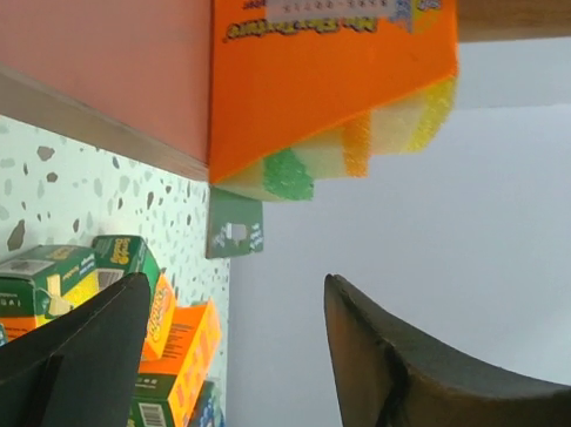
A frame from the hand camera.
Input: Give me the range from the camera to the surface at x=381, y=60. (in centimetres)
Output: 11.9
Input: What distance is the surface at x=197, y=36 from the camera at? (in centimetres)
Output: 11.5
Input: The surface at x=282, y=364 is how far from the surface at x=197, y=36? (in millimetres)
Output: 881
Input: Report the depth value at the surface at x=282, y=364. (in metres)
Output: 0.925
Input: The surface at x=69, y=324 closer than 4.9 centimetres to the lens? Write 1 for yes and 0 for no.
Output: 0
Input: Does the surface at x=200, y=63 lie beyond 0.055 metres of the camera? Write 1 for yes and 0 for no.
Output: 1
